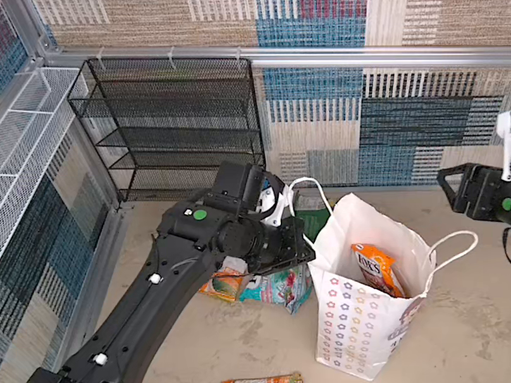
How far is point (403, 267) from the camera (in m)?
0.911
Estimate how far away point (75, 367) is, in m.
0.443
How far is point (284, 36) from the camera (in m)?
0.962
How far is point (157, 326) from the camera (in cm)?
49.1
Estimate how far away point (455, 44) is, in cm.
98.9
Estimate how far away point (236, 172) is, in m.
0.613
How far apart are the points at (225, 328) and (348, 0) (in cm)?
68.8
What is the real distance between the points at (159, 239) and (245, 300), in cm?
49.8
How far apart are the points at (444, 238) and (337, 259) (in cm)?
19.3
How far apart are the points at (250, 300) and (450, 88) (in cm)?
64.6
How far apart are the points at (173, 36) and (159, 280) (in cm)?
64.2
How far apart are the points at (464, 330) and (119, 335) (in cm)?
72.4
